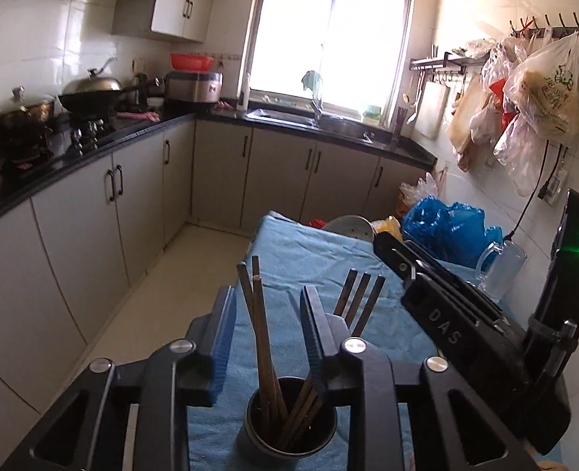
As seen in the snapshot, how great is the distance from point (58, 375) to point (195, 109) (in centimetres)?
154.7

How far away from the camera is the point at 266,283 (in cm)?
48.5

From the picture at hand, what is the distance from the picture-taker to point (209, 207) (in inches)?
69.61

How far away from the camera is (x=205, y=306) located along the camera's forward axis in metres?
1.266

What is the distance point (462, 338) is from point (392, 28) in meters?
2.249

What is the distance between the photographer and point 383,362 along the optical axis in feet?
0.230

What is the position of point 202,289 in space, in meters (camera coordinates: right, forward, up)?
(-0.448, 1.354, -0.284)

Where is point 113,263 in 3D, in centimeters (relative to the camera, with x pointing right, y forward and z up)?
(-74.2, 98.8, -12.6)

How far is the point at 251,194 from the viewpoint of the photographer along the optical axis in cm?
167.7

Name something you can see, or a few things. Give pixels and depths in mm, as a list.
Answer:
- metal cup [287,428]: 221 mm
- blue cloth [307,246]: 612 mm
- black counter [47,173]: 529 mm

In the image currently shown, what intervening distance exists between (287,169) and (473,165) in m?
1.018

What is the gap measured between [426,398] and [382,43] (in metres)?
2.232

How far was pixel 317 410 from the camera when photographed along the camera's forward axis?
22.2 cm

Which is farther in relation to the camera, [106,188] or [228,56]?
[228,56]

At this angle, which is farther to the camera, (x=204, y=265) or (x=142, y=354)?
(x=204, y=265)

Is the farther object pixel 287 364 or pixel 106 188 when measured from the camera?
pixel 106 188

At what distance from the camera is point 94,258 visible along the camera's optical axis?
2.756 ft

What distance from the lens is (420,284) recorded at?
12.1 cm
